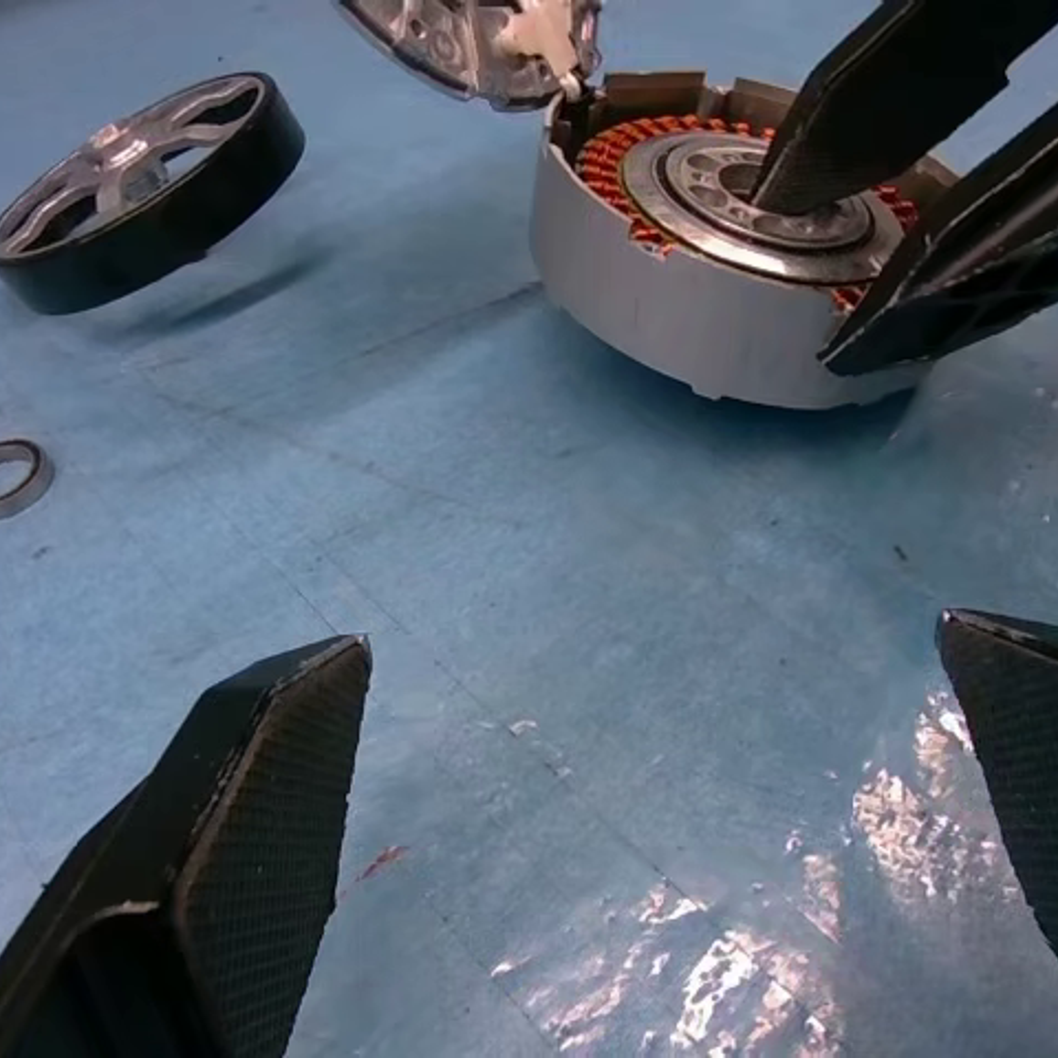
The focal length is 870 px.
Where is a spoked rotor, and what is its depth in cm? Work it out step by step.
Location: (144, 186)
Endpoints: (18, 297), (278, 92)
Size in pixels = √((278 - 18)² + (297 - 92)²) = 331 px
True size ≈ 8.1 cm
Depth = focal length × true size / size in pixels = 870 × 8.1 / 331 = 21.3 cm
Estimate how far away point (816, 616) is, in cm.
14.9
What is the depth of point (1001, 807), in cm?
9.3
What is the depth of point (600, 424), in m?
0.181
